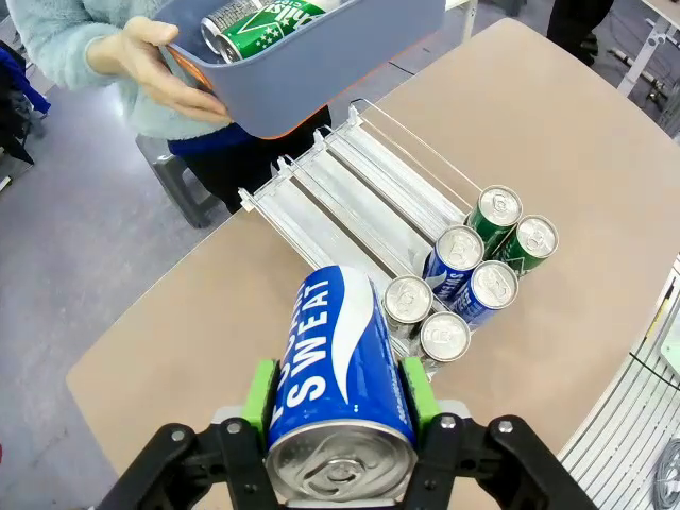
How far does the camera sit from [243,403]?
19.05 inches

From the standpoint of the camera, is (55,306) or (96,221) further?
(96,221)

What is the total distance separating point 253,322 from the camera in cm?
52.1

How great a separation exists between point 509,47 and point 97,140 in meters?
2.157

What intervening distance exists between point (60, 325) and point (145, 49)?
1730 mm

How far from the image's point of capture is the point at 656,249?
507mm

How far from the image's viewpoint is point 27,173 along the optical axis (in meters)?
1.834

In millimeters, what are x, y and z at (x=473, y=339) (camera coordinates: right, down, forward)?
(179, 110, 491)

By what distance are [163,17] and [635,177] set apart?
0.790 metres

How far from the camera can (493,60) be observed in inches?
26.02

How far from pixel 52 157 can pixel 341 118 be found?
71.38 inches

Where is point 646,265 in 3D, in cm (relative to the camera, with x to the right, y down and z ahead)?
(51.6, 1.2, 50.0)

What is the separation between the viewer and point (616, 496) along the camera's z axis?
0.486 meters

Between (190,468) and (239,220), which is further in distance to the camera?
(239,220)

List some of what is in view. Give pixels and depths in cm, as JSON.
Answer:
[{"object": "rack", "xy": [351, 196], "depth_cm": 57.1}]

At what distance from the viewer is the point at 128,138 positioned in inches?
71.86

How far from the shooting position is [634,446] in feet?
1.689

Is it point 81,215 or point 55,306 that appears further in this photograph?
point 81,215
